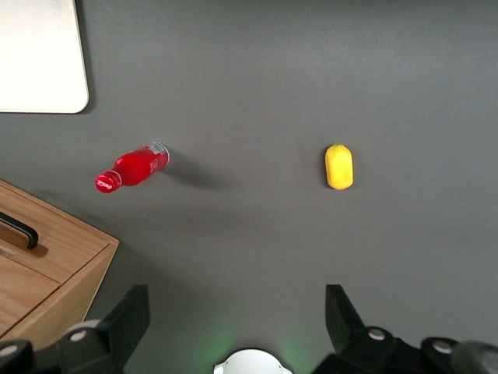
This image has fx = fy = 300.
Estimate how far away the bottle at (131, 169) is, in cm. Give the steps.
Physical size ≈ 4.9 cm
Edge pixels: (126, 154), (137, 183)
Size in pixels = √((137 − 126)² + (183 − 154)²) = 31 px
Depth = focal length × physical size ÷ size in pixels = 300 × 4.9 ÷ 31 = 47.4 cm
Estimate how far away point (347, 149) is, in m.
0.521
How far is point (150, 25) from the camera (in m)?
0.505
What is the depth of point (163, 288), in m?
0.664
